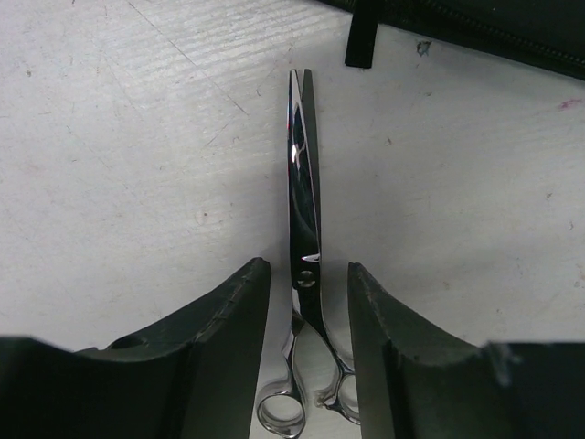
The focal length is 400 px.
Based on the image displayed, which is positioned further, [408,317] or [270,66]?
[270,66]

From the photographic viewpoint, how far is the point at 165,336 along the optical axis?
8.0cm

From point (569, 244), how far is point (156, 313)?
164 mm

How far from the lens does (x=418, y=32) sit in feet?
0.39

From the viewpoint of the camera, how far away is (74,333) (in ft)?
0.55

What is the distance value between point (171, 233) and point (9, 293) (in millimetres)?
72

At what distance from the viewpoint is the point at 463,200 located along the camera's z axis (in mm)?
140

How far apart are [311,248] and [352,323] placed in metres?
0.03

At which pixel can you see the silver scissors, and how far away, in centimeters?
(303, 184), 13.6 centimeters

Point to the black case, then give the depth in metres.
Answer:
[575,37], 0.109 metres

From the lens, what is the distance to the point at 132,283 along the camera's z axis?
6.23 inches

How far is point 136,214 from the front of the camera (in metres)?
0.15

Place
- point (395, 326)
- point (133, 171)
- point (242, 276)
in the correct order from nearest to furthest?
point (395, 326)
point (242, 276)
point (133, 171)

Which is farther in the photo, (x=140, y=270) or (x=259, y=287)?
(x=140, y=270)

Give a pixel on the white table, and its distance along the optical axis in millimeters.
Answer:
[72,137], 139 millimeters

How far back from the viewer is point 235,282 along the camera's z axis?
0.12 metres

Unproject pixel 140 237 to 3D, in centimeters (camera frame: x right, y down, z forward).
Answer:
(-5.6, 0.7, 15.1)

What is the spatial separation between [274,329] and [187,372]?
0.10m

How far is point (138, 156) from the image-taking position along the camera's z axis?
14.1cm

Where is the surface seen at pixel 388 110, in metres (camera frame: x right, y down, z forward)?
(0.032, -0.036, 0.131)
